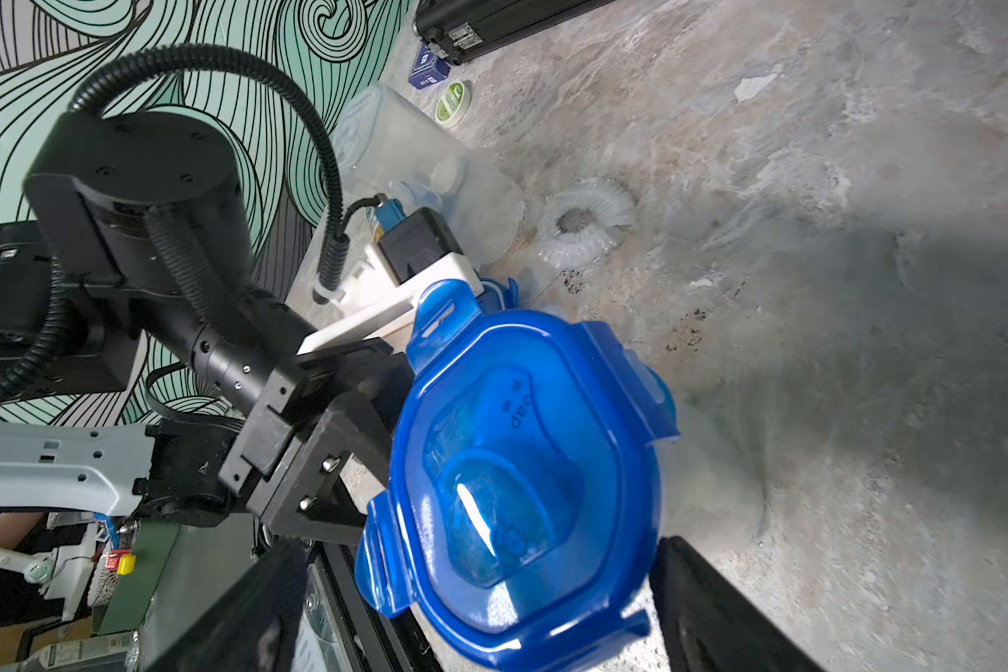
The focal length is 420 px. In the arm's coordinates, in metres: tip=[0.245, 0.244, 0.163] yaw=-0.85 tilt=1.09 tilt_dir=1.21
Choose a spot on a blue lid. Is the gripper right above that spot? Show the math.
Blue lid: at (510, 534)
Going straight down, the gripper lands at: (472, 561)
Error right in the image: about 0.010 m
Error up in the image: about 0.006 m
Image right, in the arm's axes = (cos(yaw), sin(yaw)) = (cos(-0.85), sin(-0.85)) = (0.660, -0.751)
Image up, in the arm's axes = (-sin(yaw), cos(yaw)) = (0.751, 0.660)
Move = error right * image right + error up * image up = 0.010 * (0.660, -0.751) + 0.006 * (0.751, 0.660) = (0.011, -0.004) m
New position = tip + move = (0.245, 0.244) + (0.011, -0.004) = (0.256, 0.240) m
Distance to move = sqrt(0.011^2 + (-0.004)^2) = 0.012 m
Lined up (within 0.02 m)? 0.012 < 0.02, so yes
